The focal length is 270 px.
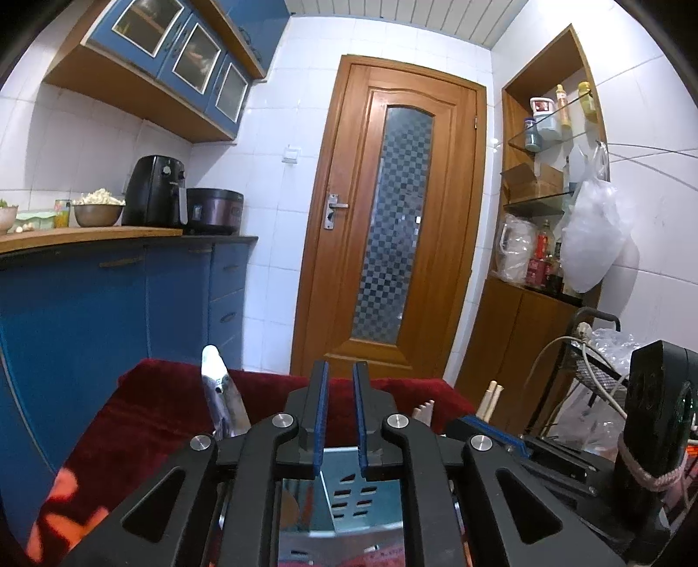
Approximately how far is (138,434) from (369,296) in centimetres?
123.4

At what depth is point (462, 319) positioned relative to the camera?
4.476 ft

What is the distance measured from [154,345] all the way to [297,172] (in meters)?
1.041

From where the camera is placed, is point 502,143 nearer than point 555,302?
No

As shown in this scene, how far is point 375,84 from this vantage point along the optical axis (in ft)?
3.698

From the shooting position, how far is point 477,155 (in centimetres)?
117.8

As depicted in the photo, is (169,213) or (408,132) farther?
(408,132)

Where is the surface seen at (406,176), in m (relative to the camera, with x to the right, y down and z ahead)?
(0.322, -0.618, 1.246)

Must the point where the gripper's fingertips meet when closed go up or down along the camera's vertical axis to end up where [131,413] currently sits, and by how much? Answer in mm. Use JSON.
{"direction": "down", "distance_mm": 111}

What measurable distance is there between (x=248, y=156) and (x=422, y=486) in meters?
1.533

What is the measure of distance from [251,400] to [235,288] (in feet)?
3.283

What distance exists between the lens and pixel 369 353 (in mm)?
1430

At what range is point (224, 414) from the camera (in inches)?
5.21

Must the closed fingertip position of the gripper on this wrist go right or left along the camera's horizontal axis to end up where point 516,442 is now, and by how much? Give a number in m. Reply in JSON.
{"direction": "right", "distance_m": 0.106}

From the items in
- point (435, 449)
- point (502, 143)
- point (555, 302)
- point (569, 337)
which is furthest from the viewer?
point (502, 143)

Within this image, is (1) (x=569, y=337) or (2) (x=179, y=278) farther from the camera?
(2) (x=179, y=278)

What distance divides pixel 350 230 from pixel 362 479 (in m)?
1.236

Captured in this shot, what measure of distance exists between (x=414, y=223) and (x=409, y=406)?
1.085 metres

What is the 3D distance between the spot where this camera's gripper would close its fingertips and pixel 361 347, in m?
1.318

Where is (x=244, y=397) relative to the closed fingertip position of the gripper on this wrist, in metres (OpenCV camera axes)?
(-0.141, 0.107, 0.219)

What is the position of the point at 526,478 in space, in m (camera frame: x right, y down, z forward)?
(0.049, 0.048, 0.048)

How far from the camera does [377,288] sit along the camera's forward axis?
1371 mm

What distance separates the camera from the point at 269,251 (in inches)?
53.10

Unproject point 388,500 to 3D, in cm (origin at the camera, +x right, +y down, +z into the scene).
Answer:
(3.8, 16.8, 17.6)

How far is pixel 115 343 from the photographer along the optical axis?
0.489 metres

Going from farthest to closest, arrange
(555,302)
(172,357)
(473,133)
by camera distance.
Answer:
(473,133)
(172,357)
(555,302)

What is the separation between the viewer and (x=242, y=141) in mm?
1222
